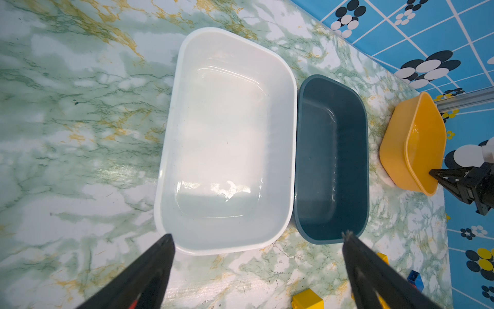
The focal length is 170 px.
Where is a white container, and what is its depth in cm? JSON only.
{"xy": [223, 203], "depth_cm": 25.3}
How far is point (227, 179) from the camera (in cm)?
26.0
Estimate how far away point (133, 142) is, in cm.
21.5
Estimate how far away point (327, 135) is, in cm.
36.3
